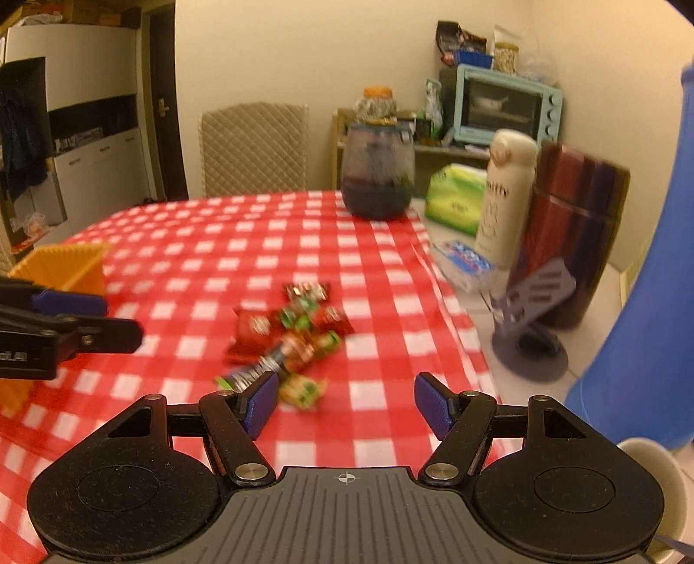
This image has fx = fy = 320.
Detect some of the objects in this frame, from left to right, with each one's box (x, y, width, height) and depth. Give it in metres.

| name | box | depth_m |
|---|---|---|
| beige quilted chair | [199, 102, 109, 95] | 1.098 |
| wrapped candy | [224, 333, 91, 59] | 0.255 |
| wrapped candy | [225, 308, 59, 56] | 0.278 |
| blue plastic object | [242, 374, 37, 66] | 0.104 |
| wrapped candy | [279, 374, 48, 36] | 0.235 |
| wrapped candy | [284, 282, 47, 20] | 0.343 |
| wrapped candy | [311, 306, 44, 32] | 0.300 |
| glass jar | [341, 124, 74, 97] | 0.485 |
| glass jar | [355, 87, 41, 35] | 1.048 |
| green tissue pack | [425, 164, 62, 72] | 0.511 |
| light blue toaster oven | [440, 64, 123, 82] | 0.941 |
| blue plastic object | [454, 50, 39, 19] | 0.838 |
| white thermos bottle | [475, 129, 63, 140] | 0.347 |
| dark red thermos | [508, 142, 122, 186] | 0.248 |

